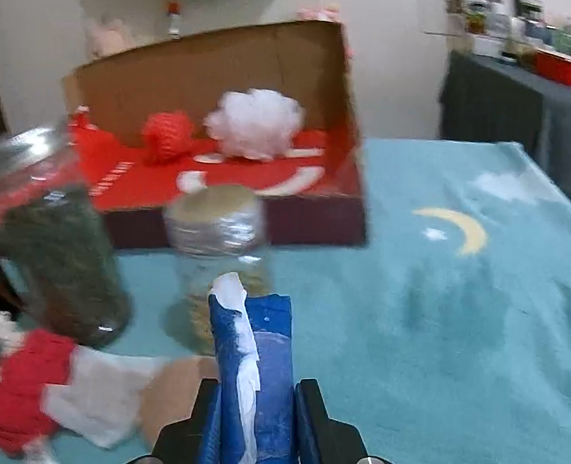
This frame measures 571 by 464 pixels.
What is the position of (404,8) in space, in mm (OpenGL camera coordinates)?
(399, 752, -1110)

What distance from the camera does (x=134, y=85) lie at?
1.543 ft

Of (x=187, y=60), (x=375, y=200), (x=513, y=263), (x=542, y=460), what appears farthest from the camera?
(x=187, y=60)

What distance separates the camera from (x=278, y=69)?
448 millimetres

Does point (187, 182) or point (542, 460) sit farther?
point (187, 182)

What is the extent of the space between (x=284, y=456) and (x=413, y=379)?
0.094 metres

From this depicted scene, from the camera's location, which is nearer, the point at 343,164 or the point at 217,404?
the point at 217,404

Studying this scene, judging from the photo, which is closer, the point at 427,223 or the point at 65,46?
the point at 427,223

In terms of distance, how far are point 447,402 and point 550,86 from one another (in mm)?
874

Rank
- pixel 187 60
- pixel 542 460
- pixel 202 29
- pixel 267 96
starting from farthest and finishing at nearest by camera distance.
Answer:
pixel 202 29, pixel 187 60, pixel 267 96, pixel 542 460

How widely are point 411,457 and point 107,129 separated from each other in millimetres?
535

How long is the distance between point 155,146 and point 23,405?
0.327 metres

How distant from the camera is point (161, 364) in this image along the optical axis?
187 mm

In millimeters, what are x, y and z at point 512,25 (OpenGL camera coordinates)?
(705, 667, -948)

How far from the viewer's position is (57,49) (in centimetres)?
128.0

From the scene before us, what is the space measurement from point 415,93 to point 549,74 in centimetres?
51.9

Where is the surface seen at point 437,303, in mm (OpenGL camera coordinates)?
(88, -39, -211)

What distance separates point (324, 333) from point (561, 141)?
703 mm

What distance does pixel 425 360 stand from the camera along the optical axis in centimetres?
17.7

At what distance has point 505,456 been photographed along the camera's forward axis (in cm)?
12.6

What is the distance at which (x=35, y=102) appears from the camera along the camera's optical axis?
4.630 feet

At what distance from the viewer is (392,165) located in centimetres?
39.0

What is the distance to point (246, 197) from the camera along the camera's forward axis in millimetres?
168
